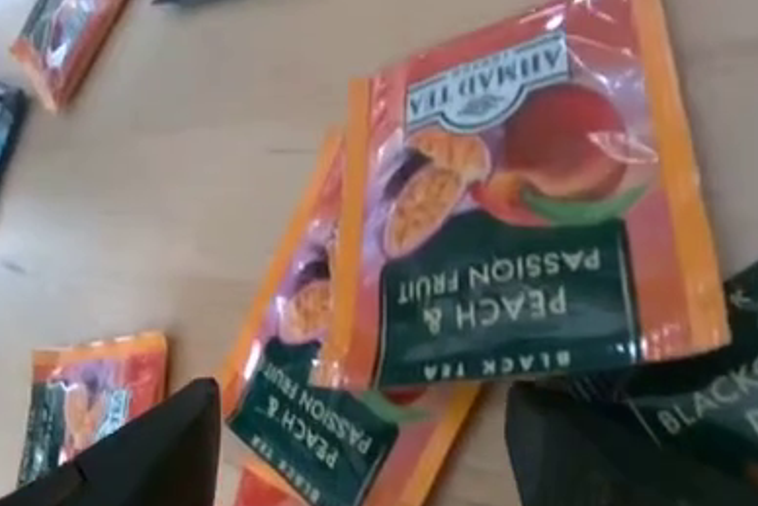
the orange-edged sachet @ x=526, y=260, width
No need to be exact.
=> I'd say 6 centimeters.
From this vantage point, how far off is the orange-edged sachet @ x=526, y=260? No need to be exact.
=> It's 10 centimeters away.
